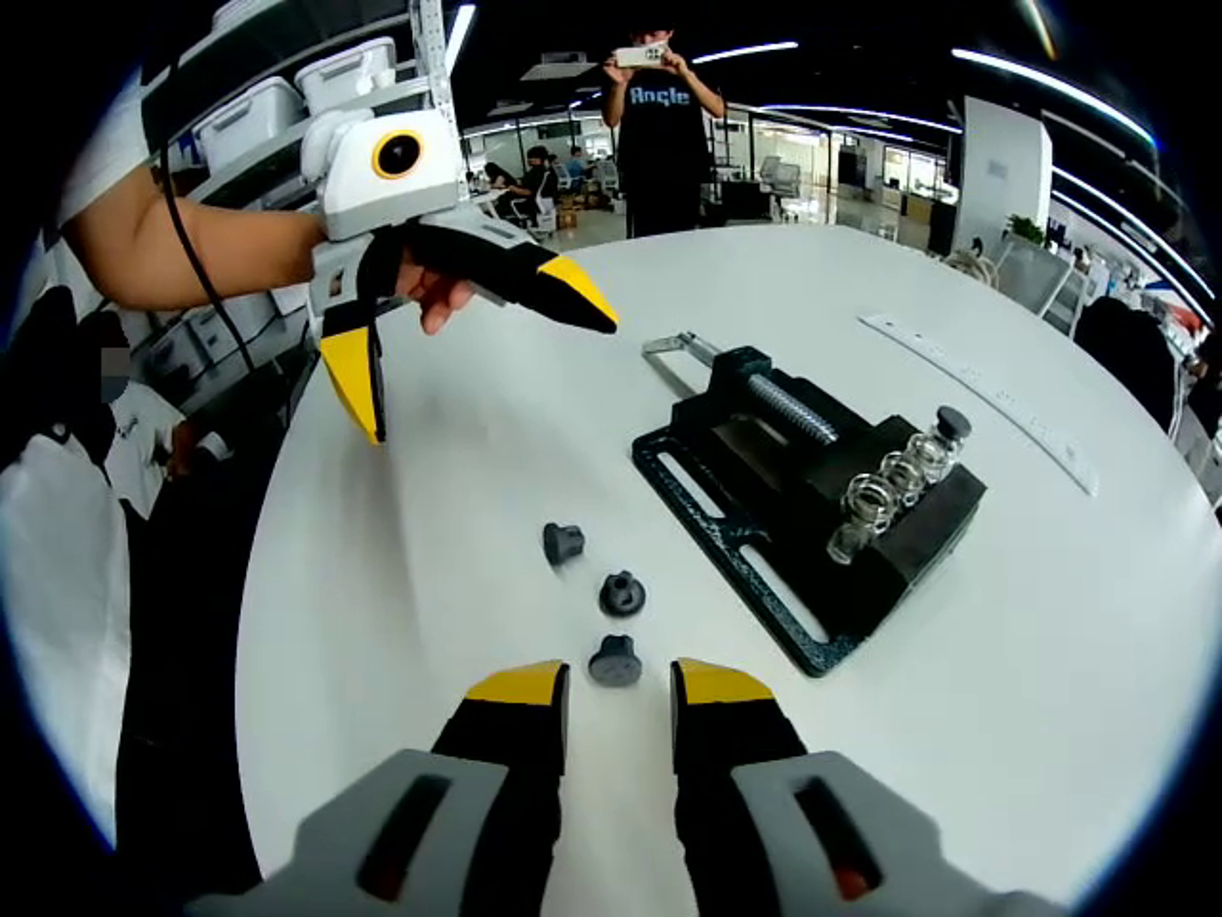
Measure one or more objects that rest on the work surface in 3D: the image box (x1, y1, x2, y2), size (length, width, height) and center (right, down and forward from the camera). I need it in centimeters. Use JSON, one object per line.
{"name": "small black rubber plug", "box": [588, 634, 643, 688], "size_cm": [1.6, 1.6, 1.5], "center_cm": [0.3, 7.4, 13.0]}
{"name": "small black rubber plug", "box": [542, 522, 584, 565], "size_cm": [1.4, 1.4, 1.5], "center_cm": [-2.1, 3.9, 17.2]}

